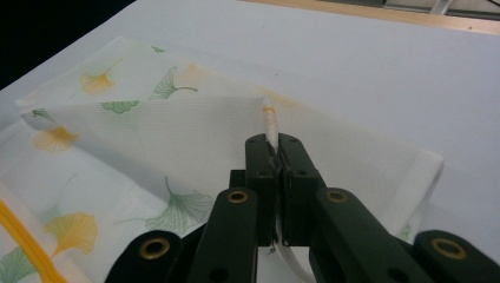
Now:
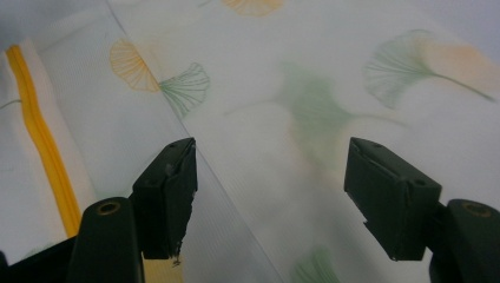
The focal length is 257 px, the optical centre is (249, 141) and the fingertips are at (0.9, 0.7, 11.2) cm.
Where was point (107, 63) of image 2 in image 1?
[33, 146]
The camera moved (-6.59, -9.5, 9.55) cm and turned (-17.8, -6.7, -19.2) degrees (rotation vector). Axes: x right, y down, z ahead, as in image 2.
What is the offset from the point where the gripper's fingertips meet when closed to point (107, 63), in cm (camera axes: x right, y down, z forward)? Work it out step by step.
Match in image 1: (33, 146)
Lens distortion: small
Without the rotation = (33, 146) rotated by (17.8, 6.7, 19.2) degrees = (88, 0)
Disparity in y = 0 - 63 = -63 px
Pixels from centre = 0 - 141 = -141 px
Depth = (focal length * move down - pixels from centre * move ahead) / disparity = (257 * (-9.5) - (-141) * 9.55) / (-63) = (-2441.5 - (-1346.55)) / (-63) = -1094.95 / (-63) = 17.4 cm
Right of the camera = (x - centre x) * depth / focal length = (107 - 249) * 17.4 / 257 = -9.6 cm
Down from the camera = (y - centre y) * depth / focal length = (63 - 141) * 17.4 / 257 = -5.3 cm
From the fingertips = (right, down, depth) - fingertips = (-9.6, -5.3, 17.4) - (0.9, 0.7, 11.2) = (-10.5, -6.0, 6.2) cm
Between the fingers? no
